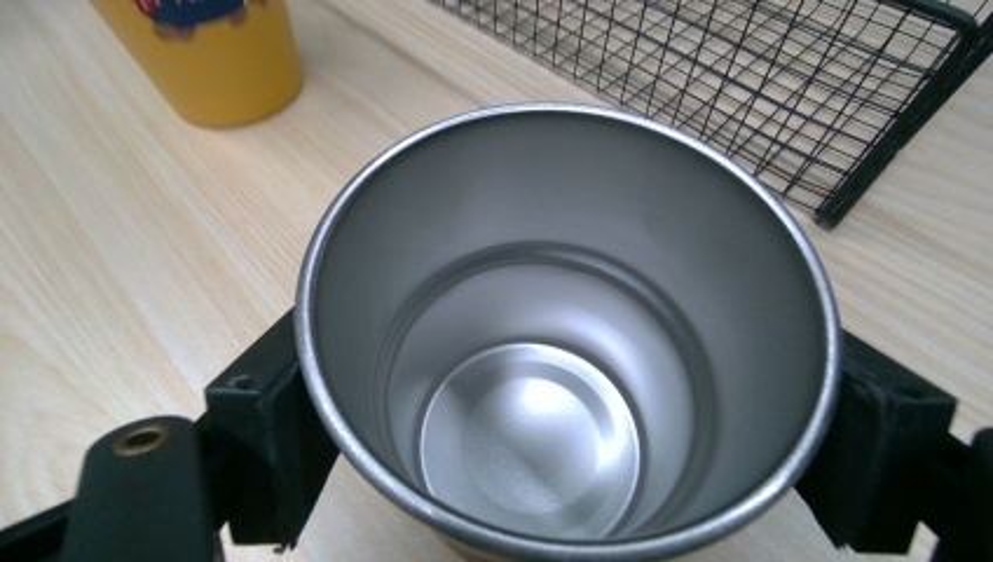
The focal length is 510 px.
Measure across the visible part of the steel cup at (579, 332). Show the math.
Real span ~ 7.1 cm
Endpoints: (298, 332), (839, 332)
Span in the image = 839 - 298 = 541 px
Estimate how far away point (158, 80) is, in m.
0.20
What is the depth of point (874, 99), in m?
0.23
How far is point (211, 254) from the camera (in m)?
0.18
